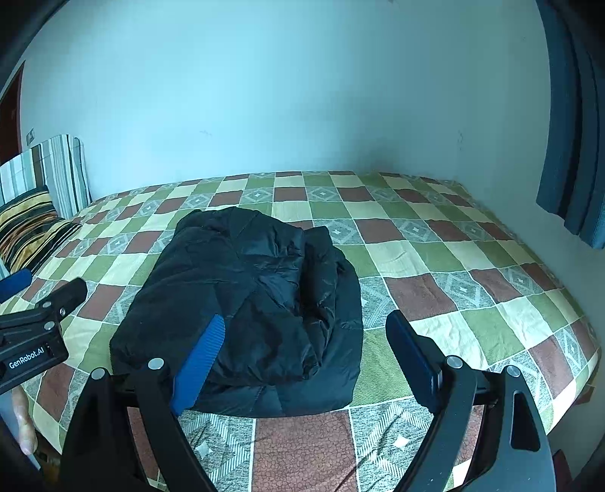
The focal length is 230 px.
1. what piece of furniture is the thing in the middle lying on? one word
bed
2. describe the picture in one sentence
A folded black quilted item lies on a bed with a checkered patchwork cover, with gripper jaws in the foreground and a pale wall behind.
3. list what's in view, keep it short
bed, folded black puffy item, striped pillows, blue curtain, grippers
4. Distance of the folded black jacket near (250, 302) from the lens?
20.6 cm
5. Which is the closer of the two, the spot at pixel (165, 224) or the spot at pixel (197, 163)?
The spot at pixel (165, 224)
6. Give me the range from the camera to the spot at pixel (450, 127).
76.3 cm
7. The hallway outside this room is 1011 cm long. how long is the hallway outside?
The hallway is 1011 cm long.
